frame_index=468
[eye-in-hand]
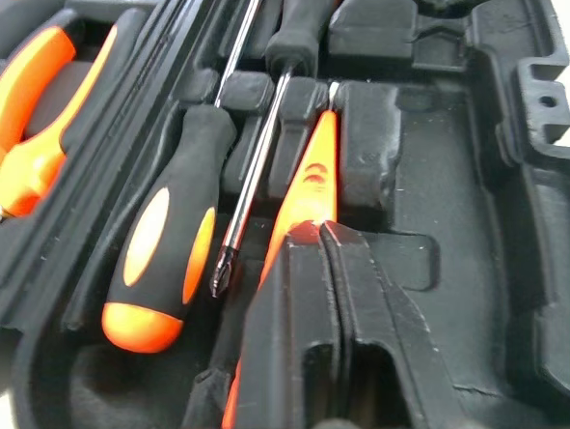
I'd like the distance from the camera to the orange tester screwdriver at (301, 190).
Somewhere near 4 inches.
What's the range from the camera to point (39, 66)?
Estimated at 6 inches.
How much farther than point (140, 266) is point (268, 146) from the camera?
That's about 1 inch.
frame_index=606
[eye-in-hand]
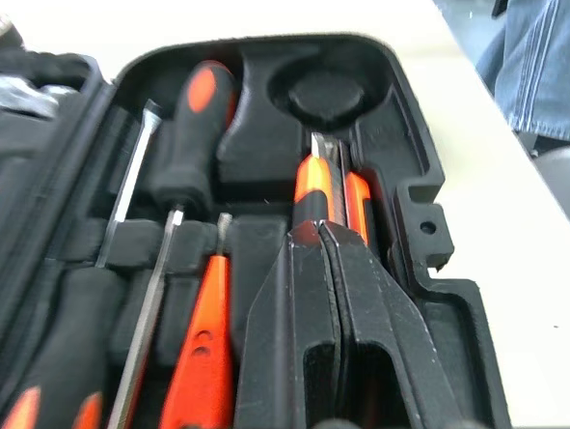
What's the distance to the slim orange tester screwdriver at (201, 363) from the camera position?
The camera is 4 inches from the slim orange tester screwdriver at (201, 363).
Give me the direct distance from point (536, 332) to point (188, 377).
Best guess: 4 inches.
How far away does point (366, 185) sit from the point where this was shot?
It's about 6 inches away.
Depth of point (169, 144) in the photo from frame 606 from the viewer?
Looks like 6 inches.
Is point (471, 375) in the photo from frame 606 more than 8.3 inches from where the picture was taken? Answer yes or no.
no
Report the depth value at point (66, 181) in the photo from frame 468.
The depth is 4 inches.
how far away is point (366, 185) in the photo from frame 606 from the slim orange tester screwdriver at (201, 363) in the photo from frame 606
Around 3 inches.
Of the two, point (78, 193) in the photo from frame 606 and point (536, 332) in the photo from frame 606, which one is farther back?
Point (78, 193) in the photo from frame 606 sits farther back.
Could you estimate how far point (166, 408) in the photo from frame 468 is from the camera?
The camera is 4 inches from point (166, 408) in the photo from frame 468.
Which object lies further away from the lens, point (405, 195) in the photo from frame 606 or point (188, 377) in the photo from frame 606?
It's point (405, 195) in the photo from frame 606.
